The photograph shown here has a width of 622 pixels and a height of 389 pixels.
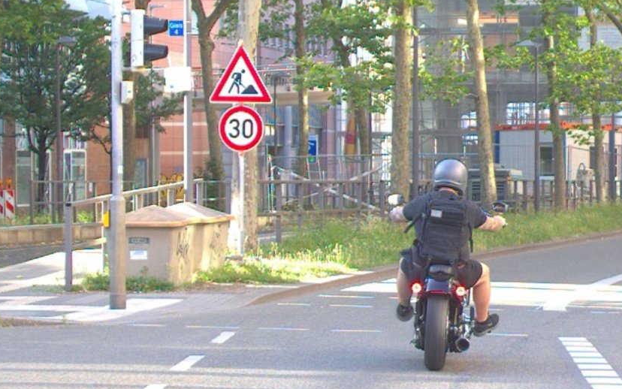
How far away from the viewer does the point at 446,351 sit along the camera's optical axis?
18.5 meters

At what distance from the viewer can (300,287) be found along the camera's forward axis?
29747 millimetres

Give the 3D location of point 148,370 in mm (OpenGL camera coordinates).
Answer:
(-1181, -1270, -18799)

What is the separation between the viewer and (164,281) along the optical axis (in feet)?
98.3

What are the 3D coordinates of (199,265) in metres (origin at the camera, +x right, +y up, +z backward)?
(-1.29, -0.81, -29.94)

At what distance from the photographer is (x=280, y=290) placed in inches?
1153

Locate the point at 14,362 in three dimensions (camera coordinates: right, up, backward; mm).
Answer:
(-2209, -1246, -19378)

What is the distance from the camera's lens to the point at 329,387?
694 inches

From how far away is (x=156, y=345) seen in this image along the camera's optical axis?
2152 centimetres

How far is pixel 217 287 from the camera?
97.8ft

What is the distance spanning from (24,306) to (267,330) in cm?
434

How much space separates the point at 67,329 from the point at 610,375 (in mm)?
6104

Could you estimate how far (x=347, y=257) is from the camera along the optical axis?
120 ft

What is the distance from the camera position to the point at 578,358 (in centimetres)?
2076
